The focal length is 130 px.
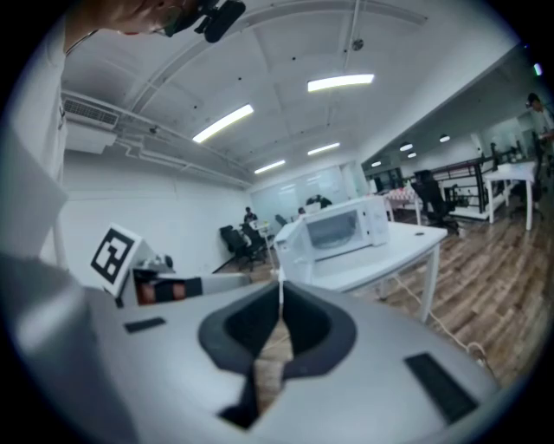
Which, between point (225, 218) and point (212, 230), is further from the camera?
point (225, 218)

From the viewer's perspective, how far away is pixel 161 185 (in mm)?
2298

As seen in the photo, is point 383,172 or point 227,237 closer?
point 227,237

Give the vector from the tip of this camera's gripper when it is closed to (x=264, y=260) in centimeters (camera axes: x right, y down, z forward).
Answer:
(-39.5, 102.5, 307.9)

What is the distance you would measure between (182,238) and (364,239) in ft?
10.763

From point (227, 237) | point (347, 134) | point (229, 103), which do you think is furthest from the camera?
point (347, 134)

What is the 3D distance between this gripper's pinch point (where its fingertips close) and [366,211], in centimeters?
65.7

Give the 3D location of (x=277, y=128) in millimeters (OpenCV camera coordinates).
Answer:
(-98, -2967, 3849)

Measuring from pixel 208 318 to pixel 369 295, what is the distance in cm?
159.0

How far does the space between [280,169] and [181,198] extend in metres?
4.148

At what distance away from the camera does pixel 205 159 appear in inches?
136.54

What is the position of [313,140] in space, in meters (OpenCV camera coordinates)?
(1.367, -3.150, 4.801)

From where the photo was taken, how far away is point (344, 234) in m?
0.806

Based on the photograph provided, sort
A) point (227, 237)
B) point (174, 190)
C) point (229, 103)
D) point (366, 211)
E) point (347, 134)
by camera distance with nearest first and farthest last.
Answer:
point (366, 211) < point (229, 103) < point (174, 190) < point (227, 237) < point (347, 134)

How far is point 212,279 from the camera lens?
0.379 ft

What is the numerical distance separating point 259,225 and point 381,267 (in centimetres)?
392.4

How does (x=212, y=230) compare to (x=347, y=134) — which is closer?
(x=212, y=230)

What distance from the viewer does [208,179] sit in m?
3.887

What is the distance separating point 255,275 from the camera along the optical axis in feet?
8.136

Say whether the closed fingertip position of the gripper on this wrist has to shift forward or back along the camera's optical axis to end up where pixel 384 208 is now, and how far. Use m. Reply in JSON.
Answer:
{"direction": "forward", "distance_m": 0.443}

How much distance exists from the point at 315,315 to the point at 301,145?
5937mm

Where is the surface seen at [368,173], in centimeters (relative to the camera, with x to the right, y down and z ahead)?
(382.8, -195.4, 488.6)

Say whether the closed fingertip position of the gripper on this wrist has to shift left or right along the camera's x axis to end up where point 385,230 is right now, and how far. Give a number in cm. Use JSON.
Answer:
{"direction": "right", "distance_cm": 54.2}

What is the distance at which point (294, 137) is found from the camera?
4.551 meters

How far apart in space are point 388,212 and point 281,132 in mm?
4261

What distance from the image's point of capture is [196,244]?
2848mm

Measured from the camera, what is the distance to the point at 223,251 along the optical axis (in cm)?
363.5
